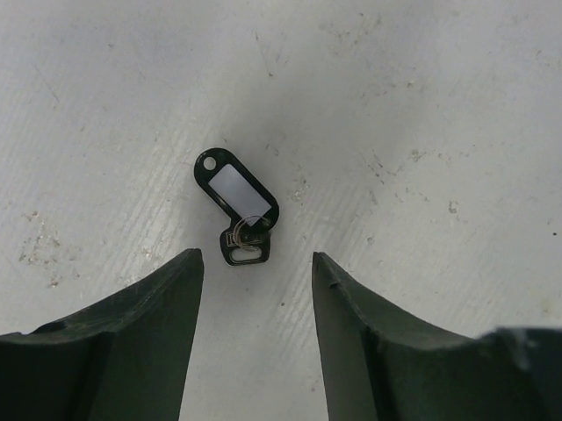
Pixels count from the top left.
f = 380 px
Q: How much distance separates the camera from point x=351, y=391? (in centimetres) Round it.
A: It's roughly 7 cm from the lens.
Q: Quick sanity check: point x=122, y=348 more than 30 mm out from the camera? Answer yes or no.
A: yes
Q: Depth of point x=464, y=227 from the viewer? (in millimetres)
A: That's 201 mm.
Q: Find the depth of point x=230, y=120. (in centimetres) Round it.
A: About 18 cm from the camera.
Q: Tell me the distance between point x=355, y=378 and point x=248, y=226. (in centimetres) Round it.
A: Approximately 12 cm.
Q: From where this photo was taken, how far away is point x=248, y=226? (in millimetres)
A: The depth is 187 mm.
